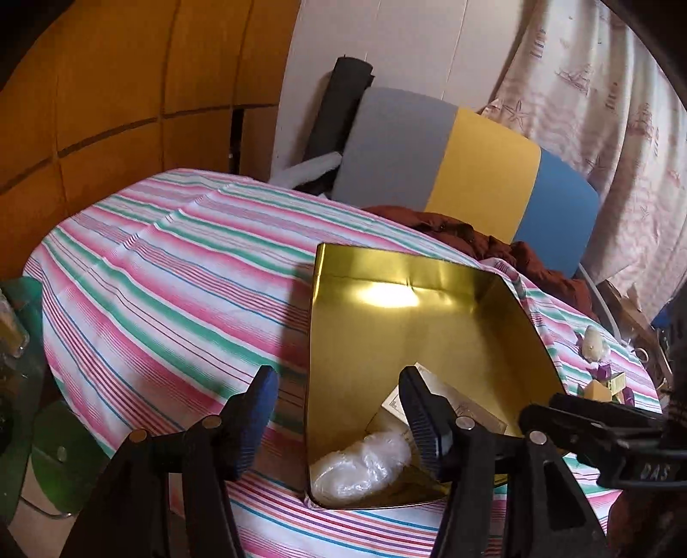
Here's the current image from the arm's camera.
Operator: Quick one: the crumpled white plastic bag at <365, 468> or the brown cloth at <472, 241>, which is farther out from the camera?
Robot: the brown cloth
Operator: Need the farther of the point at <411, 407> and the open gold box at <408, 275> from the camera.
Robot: the open gold box at <408, 275>
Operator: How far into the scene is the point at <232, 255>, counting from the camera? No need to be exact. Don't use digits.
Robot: thirty-five centimetres
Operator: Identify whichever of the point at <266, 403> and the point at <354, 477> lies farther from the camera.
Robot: the point at <354, 477>
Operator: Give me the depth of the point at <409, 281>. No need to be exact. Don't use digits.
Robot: thirty-five centimetres
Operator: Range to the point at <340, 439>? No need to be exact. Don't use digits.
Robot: twenty centimetres
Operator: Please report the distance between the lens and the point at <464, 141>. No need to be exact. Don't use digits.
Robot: seventy-seven centimetres
